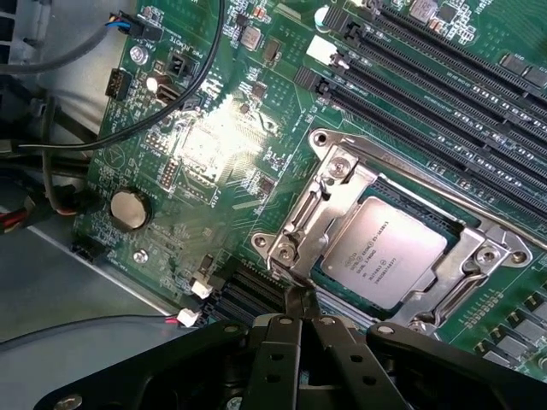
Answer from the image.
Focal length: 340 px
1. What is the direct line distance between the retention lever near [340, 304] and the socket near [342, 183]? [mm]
59
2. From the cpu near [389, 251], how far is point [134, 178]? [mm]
127
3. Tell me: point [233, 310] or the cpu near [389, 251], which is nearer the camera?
cpu near [389, 251]
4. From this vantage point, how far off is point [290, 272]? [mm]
159
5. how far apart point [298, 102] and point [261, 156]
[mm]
28
